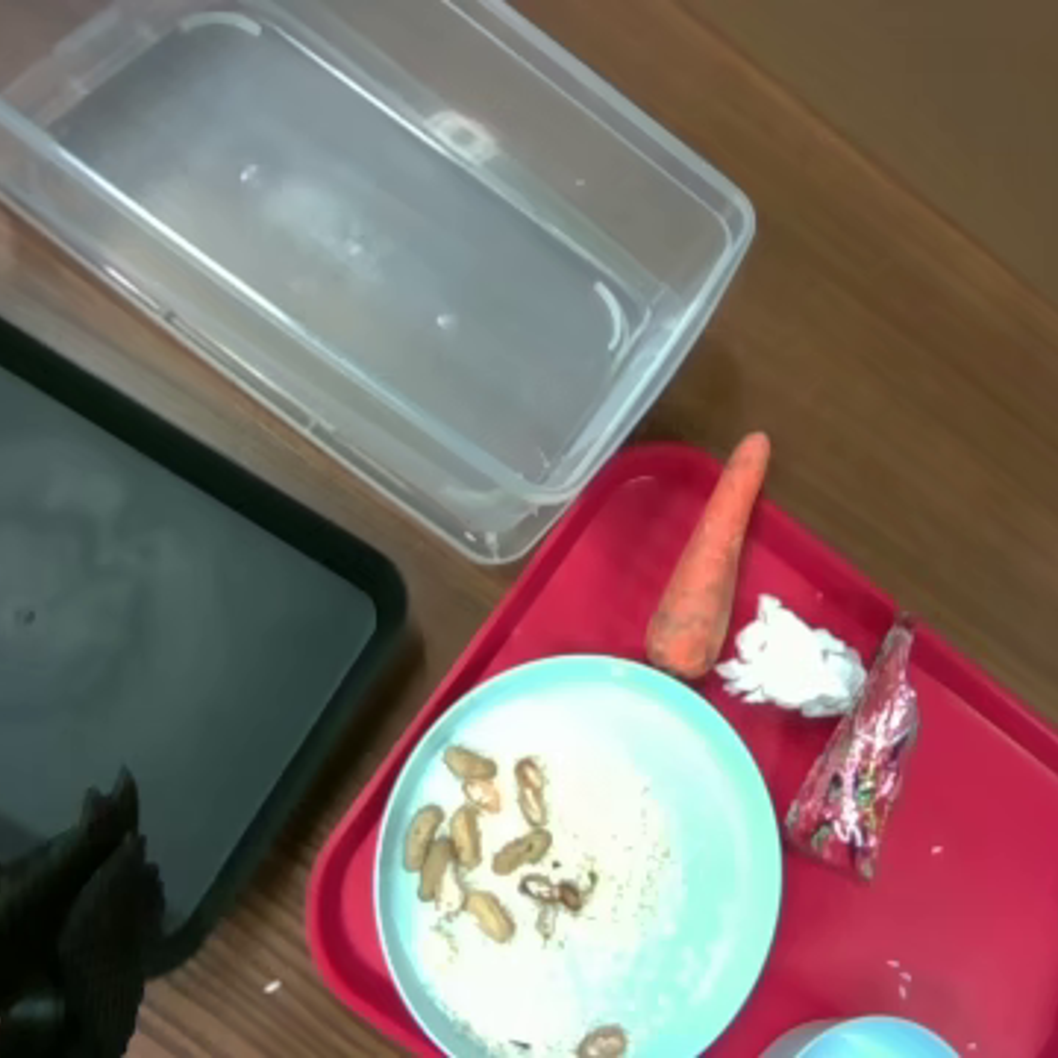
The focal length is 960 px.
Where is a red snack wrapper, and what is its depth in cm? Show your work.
Position in the image: (850, 789)
Edges: (824, 858), (903, 615)
Apparent size = √((903 - 824)² + (858 - 615)²) = 256 px
Real size ≈ 13.0 cm
Depth = focal length · real size / apparent size = 960 · 13.0 / 256 = 48.8 cm
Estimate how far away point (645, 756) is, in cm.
45.0
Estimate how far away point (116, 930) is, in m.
0.089
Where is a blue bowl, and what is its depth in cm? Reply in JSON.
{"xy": [601, 700], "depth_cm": 44.7}
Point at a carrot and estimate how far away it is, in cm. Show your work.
Position in the image: (686, 633)
Edges: (668, 672), (769, 453)
Apparent size = √((769 - 668)² + (672 - 453)²) = 241 px
Real size ≈ 12.4 cm
Depth = focal length · real size / apparent size = 960 · 12.4 / 241 = 49.4 cm
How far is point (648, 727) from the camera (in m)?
0.451
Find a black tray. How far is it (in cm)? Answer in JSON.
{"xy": [7, 603], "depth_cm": 39.0}
